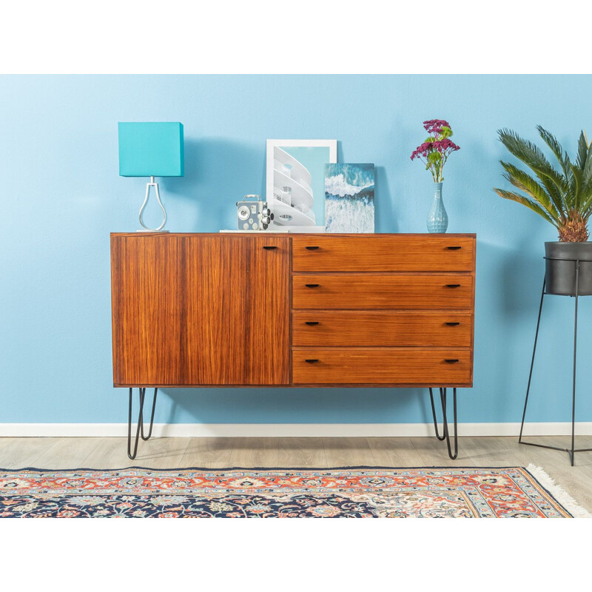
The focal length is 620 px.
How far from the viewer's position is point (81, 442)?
3.17m

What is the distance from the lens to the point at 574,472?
2.75 meters

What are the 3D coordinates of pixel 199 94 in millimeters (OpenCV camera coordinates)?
(-492, -1027, 3154)

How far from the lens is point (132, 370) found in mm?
2846

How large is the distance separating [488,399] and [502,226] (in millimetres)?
912

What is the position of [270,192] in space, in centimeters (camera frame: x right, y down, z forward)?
(-13, -53, 318)

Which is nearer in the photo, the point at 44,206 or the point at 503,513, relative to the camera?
the point at 503,513

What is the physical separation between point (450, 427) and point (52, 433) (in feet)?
6.89

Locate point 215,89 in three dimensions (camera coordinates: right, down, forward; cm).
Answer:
(-41, -105, 315)

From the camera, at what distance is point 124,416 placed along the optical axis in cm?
328

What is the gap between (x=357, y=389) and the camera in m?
3.27

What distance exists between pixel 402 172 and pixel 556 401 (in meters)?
1.47

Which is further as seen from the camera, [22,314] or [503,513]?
[22,314]

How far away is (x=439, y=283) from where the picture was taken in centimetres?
279

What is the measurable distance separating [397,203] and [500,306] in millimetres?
766

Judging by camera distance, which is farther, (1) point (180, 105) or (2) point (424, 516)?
(1) point (180, 105)

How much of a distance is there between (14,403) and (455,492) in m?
2.27

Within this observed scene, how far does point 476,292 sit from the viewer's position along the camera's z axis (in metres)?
3.25

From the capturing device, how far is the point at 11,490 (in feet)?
8.30

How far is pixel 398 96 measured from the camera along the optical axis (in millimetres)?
3172

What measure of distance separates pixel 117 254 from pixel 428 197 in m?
1.59
